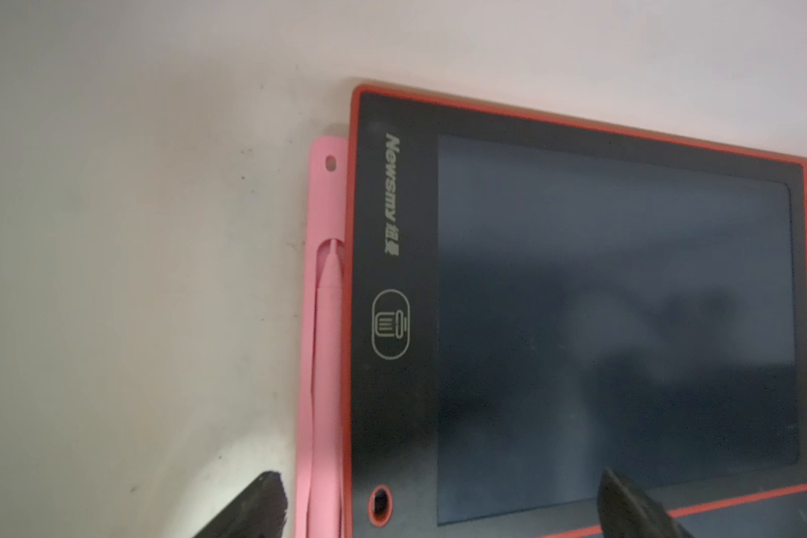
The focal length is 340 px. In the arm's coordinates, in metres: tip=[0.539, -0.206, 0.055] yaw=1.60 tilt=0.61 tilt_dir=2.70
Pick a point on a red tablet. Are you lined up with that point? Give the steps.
Red tablet: pixel (588, 280)
Where the gripper would land if it went straight down: (415, 459)
Error right in the image ≈ 0.067 m
Error up in the image ≈ 0.056 m
Image right, in the arm's axes = (cos(yaw), sin(yaw)) = (cos(1.60), sin(1.60)) = (-0.029, 1.000)
Image up, in the arm's axes = (-sin(yaw), cos(yaw)) = (-1.000, -0.029)
Move = error right × image right + error up × image up = 0.067 × (-0.029, 1.000) + 0.056 × (-1.000, -0.029) = (-0.058, 0.065) m
Target = tip + move = (0.539, -0.206) + (-0.058, 0.065) = (0.481, -0.141) m
Length of the move = √((-0.058)² + 0.065²) = 0.087 m
Lined up (within 0.02 m)? 0.087 ≥ 0.02, so no
